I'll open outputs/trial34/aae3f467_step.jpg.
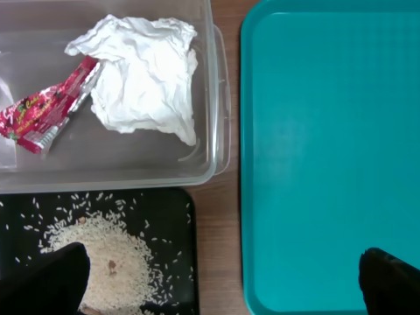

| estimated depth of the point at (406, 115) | 351 millimetres |
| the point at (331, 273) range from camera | 360 millimetres |
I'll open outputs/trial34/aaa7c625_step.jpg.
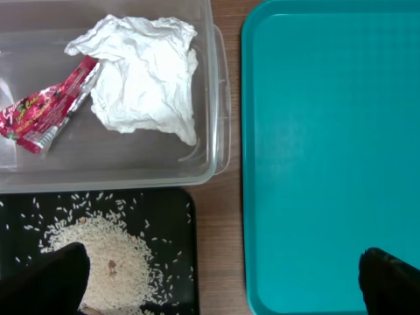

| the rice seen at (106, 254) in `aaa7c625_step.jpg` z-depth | 368 millimetres |
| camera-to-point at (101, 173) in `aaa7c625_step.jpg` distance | 369 millimetres |
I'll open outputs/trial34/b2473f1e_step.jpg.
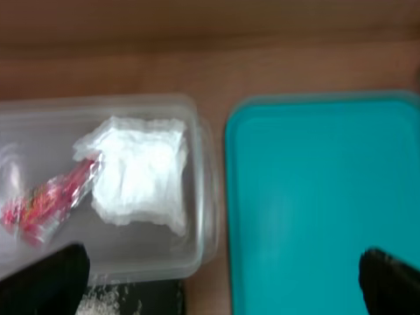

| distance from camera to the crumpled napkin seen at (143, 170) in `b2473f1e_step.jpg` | 368 millimetres |
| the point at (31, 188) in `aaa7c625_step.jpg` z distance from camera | 344 millimetres |
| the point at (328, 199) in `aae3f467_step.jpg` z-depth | 358 millimetres |
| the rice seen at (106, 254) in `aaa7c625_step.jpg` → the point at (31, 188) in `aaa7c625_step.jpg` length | 119 millimetres |
